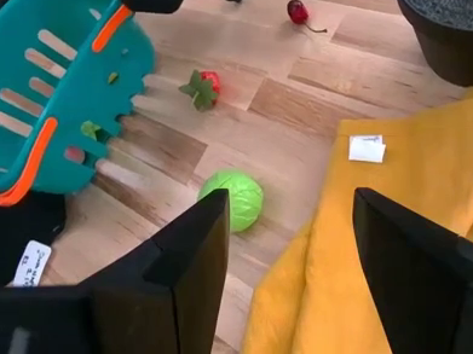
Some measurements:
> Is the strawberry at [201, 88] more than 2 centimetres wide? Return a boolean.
True
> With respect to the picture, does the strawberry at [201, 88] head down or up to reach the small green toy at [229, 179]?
Down.
